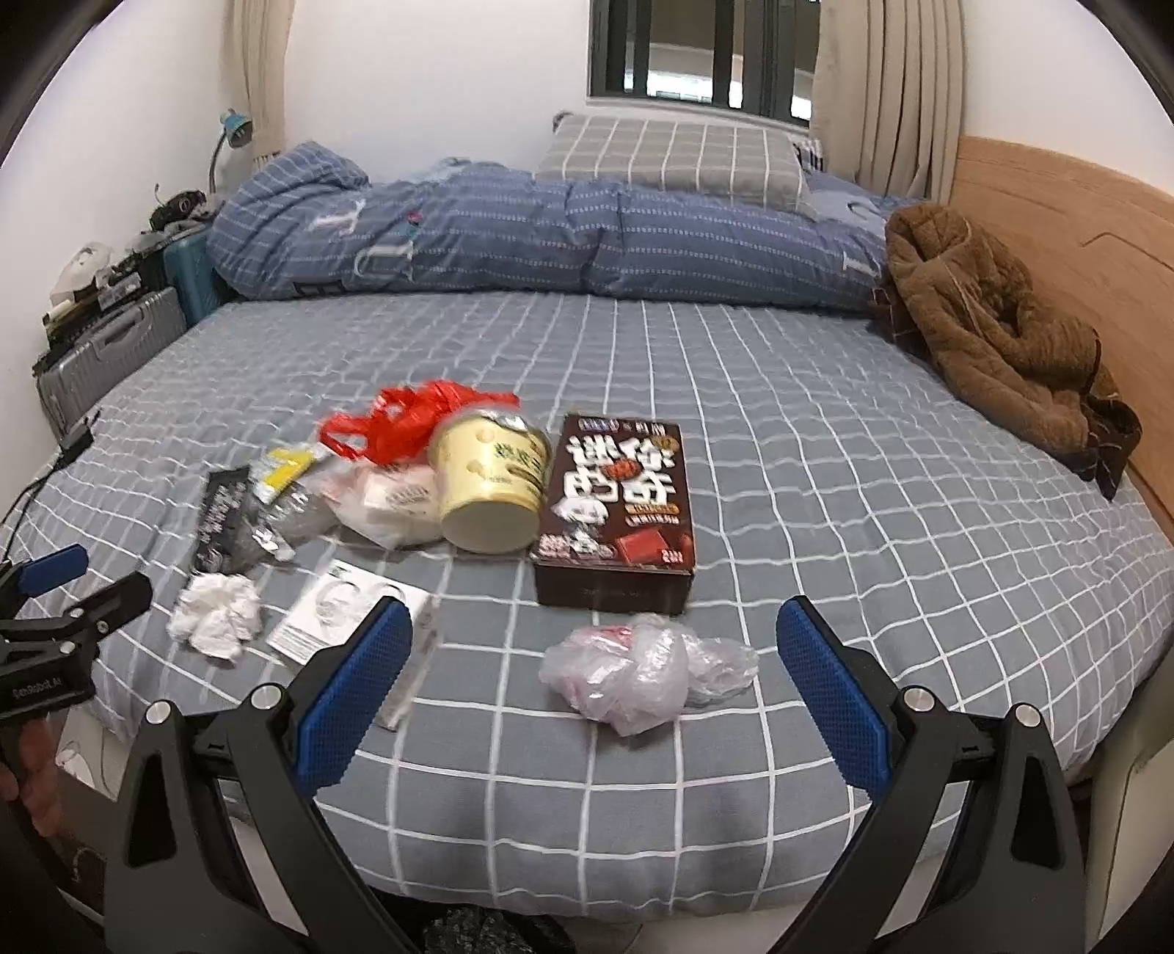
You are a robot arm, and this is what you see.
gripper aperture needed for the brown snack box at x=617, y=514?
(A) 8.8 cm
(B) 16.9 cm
A
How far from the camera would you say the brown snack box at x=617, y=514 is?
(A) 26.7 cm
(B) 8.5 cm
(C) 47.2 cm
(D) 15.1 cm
A
